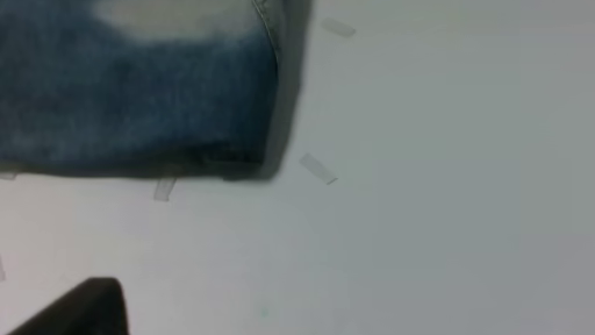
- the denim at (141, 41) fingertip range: 0.44 metres
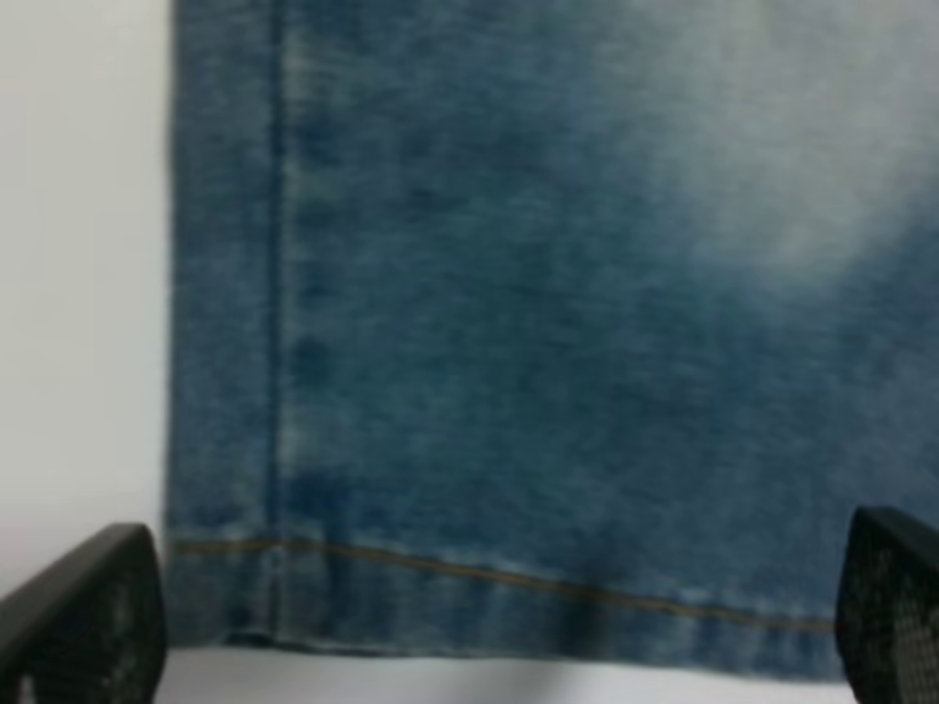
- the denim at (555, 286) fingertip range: 0.05 metres
